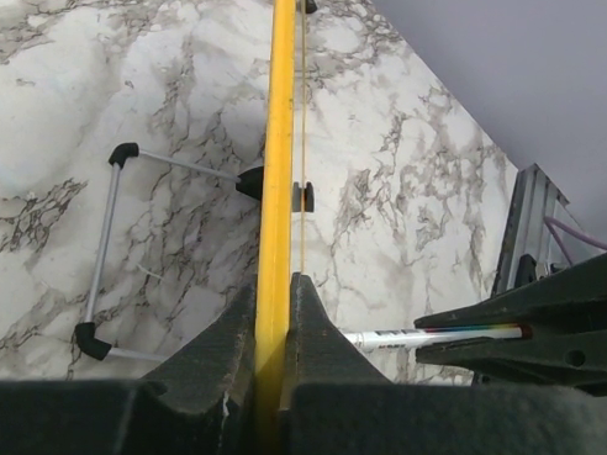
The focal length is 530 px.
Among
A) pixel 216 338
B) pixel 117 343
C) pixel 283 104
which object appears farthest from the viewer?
pixel 117 343

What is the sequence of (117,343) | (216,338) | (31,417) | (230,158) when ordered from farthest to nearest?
(230,158)
(117,343)
(216,338)
(31,417)

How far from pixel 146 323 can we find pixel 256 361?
10.96 inches

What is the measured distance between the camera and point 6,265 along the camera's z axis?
30.7cm

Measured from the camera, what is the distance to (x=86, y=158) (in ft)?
1.210

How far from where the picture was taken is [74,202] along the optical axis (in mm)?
349

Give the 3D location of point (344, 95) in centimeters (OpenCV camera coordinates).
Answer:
(4.7, -15.0, 60.6)

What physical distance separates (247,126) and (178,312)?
0.195 metres

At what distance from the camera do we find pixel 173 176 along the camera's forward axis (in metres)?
0.409

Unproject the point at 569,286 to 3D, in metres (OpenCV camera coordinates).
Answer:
(0.132, 0.029, 0.264)

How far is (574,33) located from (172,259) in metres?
0.630

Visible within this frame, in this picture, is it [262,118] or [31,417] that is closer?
[31,417]

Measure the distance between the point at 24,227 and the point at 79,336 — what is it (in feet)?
0.245

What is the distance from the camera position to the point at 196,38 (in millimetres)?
493

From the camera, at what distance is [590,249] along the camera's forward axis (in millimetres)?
856

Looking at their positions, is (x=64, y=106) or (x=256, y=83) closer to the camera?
(x=64, y=106)

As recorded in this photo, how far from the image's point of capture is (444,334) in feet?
0.959

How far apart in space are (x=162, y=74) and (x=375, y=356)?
0.300 metres

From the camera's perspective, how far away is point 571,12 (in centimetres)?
69.3

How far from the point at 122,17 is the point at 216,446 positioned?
1.538 ft

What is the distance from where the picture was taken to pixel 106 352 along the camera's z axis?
31.8cm

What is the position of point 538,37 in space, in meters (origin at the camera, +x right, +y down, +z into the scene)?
(0.324, -0.262, 0.727)
